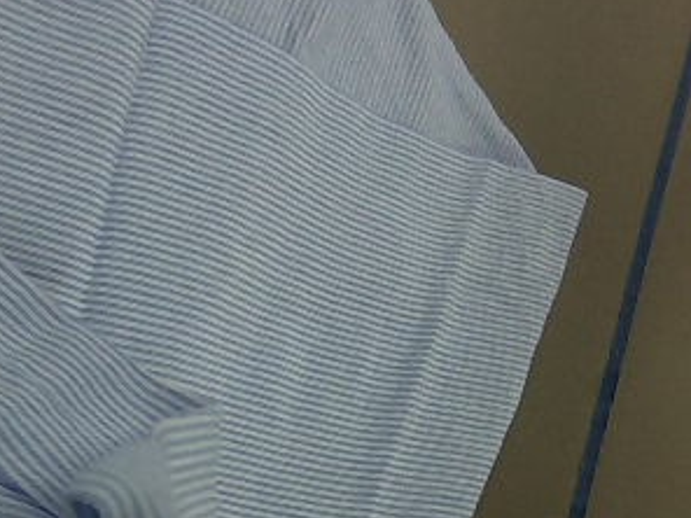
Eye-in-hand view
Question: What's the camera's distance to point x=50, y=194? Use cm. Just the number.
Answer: 27.4

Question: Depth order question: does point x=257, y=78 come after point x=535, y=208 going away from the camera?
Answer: no

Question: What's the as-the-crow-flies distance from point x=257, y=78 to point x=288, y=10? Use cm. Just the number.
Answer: 3.0

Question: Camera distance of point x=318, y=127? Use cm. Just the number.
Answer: 34.7

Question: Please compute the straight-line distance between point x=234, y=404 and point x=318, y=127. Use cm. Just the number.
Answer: 9.4

